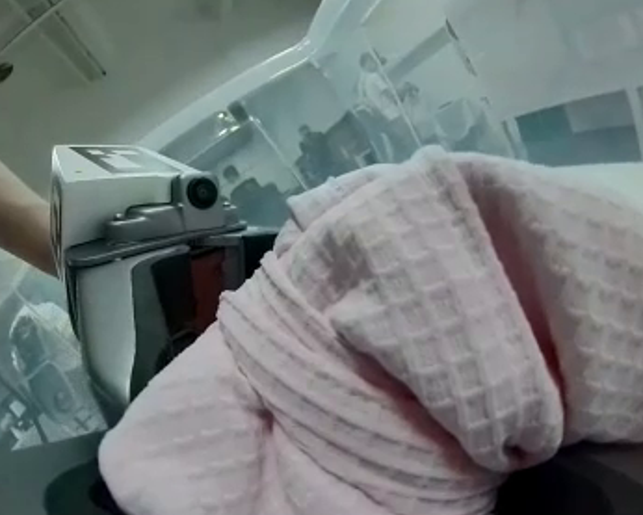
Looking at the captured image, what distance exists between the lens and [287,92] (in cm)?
32.5

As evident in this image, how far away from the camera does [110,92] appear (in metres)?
2.548

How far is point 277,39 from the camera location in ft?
9.992

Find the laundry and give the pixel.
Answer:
(448, 341)

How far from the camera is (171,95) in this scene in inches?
109.71

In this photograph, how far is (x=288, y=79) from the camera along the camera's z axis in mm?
318

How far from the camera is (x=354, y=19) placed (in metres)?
0.239
